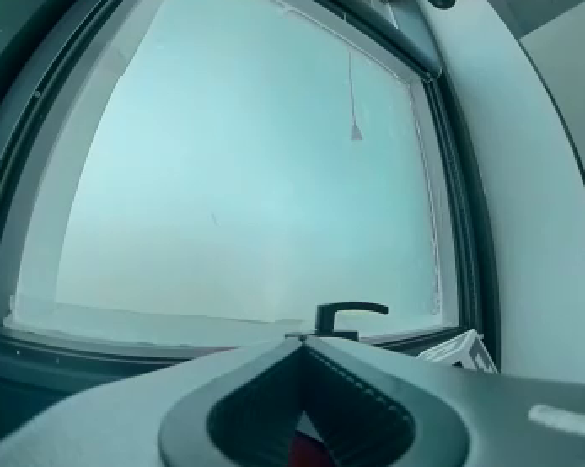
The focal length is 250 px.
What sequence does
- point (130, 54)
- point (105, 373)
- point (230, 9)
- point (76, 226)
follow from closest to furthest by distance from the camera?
point (105, 373), point (76, 226), point (130, 54), point (230, 9)

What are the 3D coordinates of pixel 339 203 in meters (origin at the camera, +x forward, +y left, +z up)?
(0.448, -0.085, 0.054)

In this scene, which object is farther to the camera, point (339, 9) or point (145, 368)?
point (339, 9)

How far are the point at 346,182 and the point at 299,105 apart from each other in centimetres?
17.3

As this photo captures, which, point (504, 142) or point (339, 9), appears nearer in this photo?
point (339, 9)

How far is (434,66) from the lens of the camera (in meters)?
0.641

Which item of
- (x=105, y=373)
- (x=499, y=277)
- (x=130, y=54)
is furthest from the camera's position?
(x=499, y=277)

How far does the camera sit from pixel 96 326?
0.773 ft

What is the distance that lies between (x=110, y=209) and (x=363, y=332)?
421 mm

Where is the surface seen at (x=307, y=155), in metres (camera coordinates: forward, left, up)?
(0.431, -0.027, 0.136)

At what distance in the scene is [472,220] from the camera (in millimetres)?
559

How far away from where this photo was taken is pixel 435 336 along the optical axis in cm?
45.4

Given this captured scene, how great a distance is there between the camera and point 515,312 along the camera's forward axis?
487mm

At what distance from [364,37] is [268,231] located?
59.3 cm

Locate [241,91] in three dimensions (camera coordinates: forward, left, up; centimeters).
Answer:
(38.6, 8.5, 23.7)

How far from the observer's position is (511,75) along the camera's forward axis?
0.520 meters

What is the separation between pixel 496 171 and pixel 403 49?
0.425 metres

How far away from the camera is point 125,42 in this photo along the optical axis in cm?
29.3

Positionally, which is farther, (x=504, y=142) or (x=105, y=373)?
(x=504, y=142)

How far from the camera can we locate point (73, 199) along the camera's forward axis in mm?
242

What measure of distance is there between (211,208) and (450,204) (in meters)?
0.569

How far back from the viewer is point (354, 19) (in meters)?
0.502
